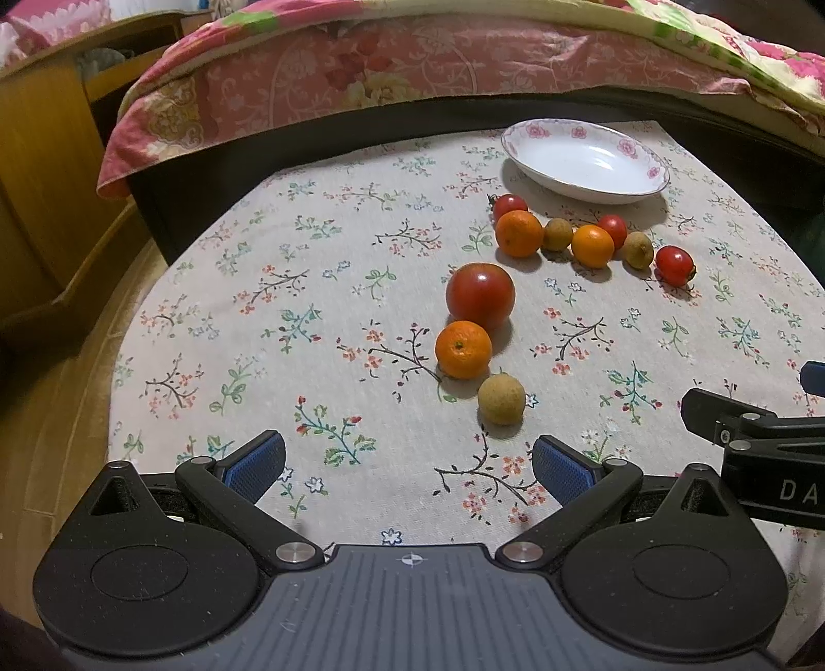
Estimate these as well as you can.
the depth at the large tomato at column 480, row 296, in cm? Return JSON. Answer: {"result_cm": 21.3}
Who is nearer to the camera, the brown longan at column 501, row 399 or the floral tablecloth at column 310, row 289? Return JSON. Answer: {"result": "brown longan"}
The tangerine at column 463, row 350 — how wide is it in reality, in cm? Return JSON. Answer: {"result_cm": 3.1}
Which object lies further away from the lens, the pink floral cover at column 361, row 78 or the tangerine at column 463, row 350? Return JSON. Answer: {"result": "pink floral cover"}
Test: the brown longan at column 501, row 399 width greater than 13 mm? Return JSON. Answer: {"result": true}
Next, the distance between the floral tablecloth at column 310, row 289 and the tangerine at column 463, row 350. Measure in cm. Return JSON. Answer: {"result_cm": 13.1}
